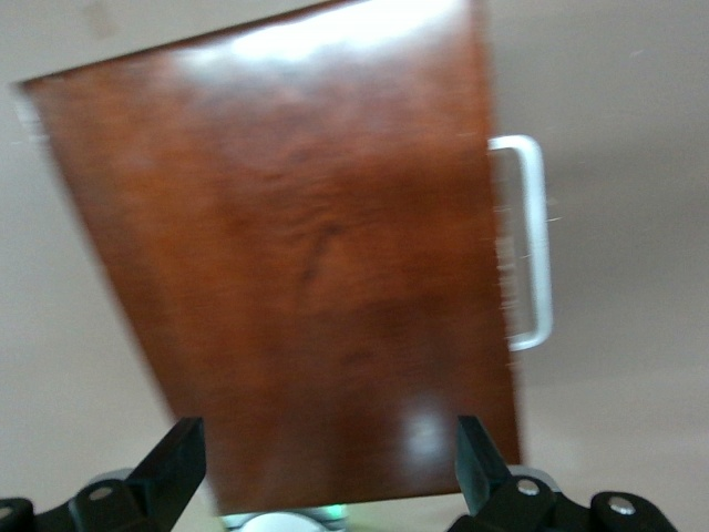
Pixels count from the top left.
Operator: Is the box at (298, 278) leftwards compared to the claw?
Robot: Yep.
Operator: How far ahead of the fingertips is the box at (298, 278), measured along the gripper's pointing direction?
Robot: Around 11.0 centimeters to go.
